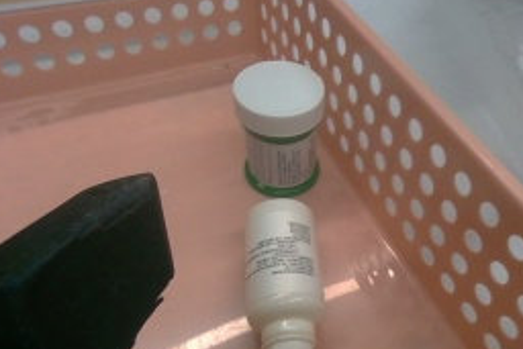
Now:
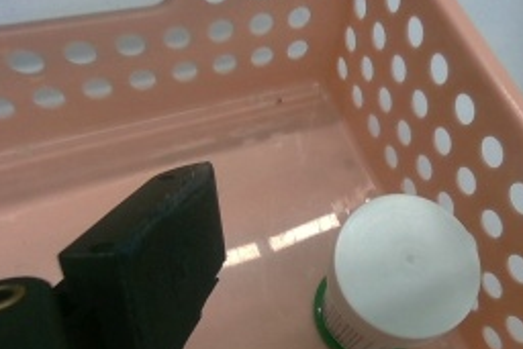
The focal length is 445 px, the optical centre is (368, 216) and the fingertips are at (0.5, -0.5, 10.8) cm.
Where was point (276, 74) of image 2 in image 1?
[222, 46]
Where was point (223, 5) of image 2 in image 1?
out of view
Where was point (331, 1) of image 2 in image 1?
out of view
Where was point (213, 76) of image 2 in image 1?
[180, 46]
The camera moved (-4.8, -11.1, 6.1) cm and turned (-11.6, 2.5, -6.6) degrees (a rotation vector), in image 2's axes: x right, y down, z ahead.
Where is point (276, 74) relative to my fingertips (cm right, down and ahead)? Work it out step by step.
In image 1: (222, 46)
Lens distortion: small
With the camera's turn undone = (222, 46) rotated by (11.6, -2.5, 6.6) degrees = (211, -91)
Parallax in y = -91 - 74 = -165 px
Pixels from centre = -91 - 216 = -307 px
Depth = (focal length * move down - pixels from centre * move ahead) / parallax = (445 * (-11.1) - (-307) * 6.1) / (-165) = (-4939.5 - (-1872.7)) / (-165) = -3066.8 / (-165) = 18.6 cm
Right of the camera = (x - centre x) * depth / focal length = (276 - 368) * 18.6 / 445 = -3.8 cm
Down from the camera = (y - centre y) * depth / focal length = (74 - 216) * 18.6 / 445 = -5.9 cm
Offset = (right, down, depth) - fingertips = (-3.8, -5.9, 18.6) - (0.5, -0.5, 10.8) = (-4.3, -5.4, 7.8) cm
Between the fingers? no
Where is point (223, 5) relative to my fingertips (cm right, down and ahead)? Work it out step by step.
In image 1: out of view, so can't triangulate
Estimated depth ~ 14.8 cm
Right of the camera = (x - centre x) * depth / focal length = (223 - 368) * 14.8 / 445 = -4.8 cm
Down from the camera = (y - centre y) * depth / focal length = (5 - 216) * 14.8 / 445 = -7.0 cm
Offset = (right, down, depth) - fingertips = (-4.8, -7.0, 14.8) - (0.5, -0.5, 10.8) = (-5.3, -6.5, 4.0) cm
Between the fingers? no
